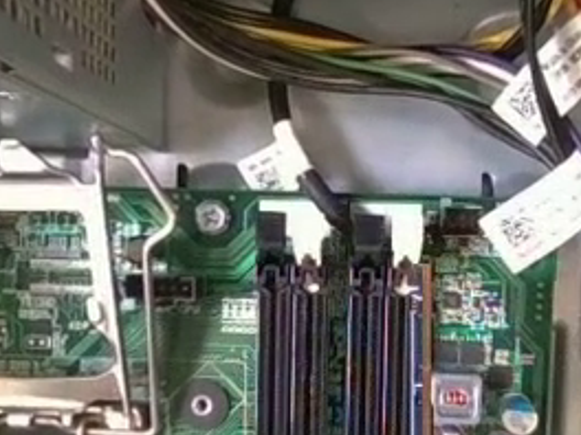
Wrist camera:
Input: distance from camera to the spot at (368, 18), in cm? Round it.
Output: 21 cm.
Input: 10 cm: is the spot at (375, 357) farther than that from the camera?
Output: Yes.
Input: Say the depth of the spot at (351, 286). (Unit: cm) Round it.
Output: 19 cm.
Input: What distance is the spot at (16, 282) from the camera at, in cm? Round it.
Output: 21 cm.
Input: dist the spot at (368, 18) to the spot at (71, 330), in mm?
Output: 101 mm.
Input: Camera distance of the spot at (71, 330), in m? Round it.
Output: 0.20 m.
